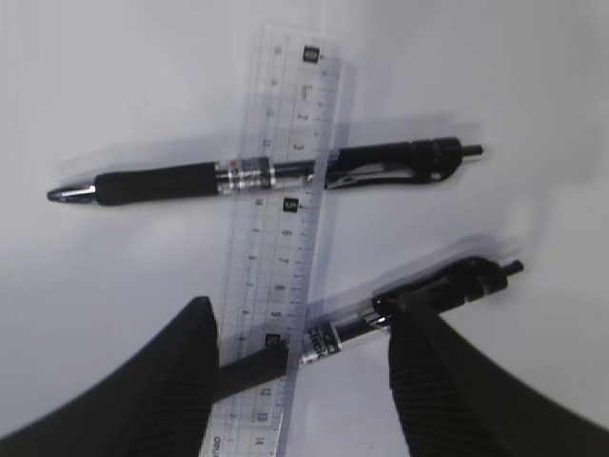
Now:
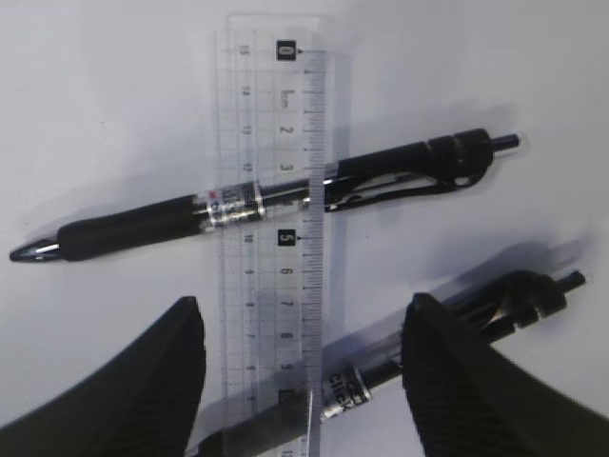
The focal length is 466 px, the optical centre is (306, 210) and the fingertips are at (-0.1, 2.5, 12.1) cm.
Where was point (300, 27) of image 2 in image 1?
[322, 39]
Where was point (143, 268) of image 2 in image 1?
[162, 221]
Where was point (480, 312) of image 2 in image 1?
[438, 285]
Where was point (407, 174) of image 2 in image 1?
[393, 165]
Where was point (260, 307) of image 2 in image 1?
[260, 260]
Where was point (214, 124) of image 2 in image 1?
[244, 105]
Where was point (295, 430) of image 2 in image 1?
[276, 371]
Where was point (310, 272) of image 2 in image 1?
[306, 236]
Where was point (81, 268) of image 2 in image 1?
[109, 214]
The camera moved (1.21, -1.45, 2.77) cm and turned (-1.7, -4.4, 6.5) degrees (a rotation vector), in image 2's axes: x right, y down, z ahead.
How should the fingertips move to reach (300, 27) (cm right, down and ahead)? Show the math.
Match in image 1: (322, 39)
Lens distortion: small
Without the rotation = (322, 39) rotated by (1.7, 4.4, -6.5) degrees = (338, 20)
Shift in x = 338 - 300 = 38 px
Pixels from centre = 338 - 306 = 32 px
Depth = (focal length * move right - pixels from centre * move ahead) / shift = (466 * 1.21 - 32 * 2.77) / 38 = (563.86 - 88.64) / 38 = 475.22 / 38 = 12.5 cm
Right of the camera = (x - centre x) * depth / focal length = (300 - 306) * 12.5 / 466 = -0.2 cm
Down from the camera = (y - centre y) * depth / focal length = (27 - 210) * 12.5 / 466 = -4.9 cm
From the fingertips = (right, down, depth) - fingertips = (-0.2, -4.9, 12.5) - (-0.1, 2.5, 12.1) = (-0.1, -7.4, 0.4) cm
Is that point where the fingertips would close? no
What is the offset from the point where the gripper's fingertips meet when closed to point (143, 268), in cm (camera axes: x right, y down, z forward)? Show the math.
Match in image 1: (162, 221)
Lens distortion: small
Without the rotation = (162, 221) rotated by (1.7, 4.4, -6.5) degrees = (202, 221)
Shift in x = 202 - 143 = 59 px
Pixels from centre = 202 - 306 = -104 px
Depth = (focal length * move right - pixels from centre * move ahead) / shift = (466 * 1.21 - (-104) * 2.77) / 59 = (563.86 - (-288.08)) / 59 = 851.94 / 59 = 14.4 cm
Right of the camera = (x - centre x) * depth / focal length = (143 - 306) * 14.4 / 466 = -5.0 cm
Down from the camera = (y - centre y) * depth / focal length = (268 - 210) * 14.4 / 466 = 1.8 cm
From the fingertips = (right, down, depth) - fingertips = (-5.0, 1.8, 14.4) - (-0.1, 2.5, 12.1) = (-4.9, -0.7, 2.3) cm
Is that point where the fingertips would close? no
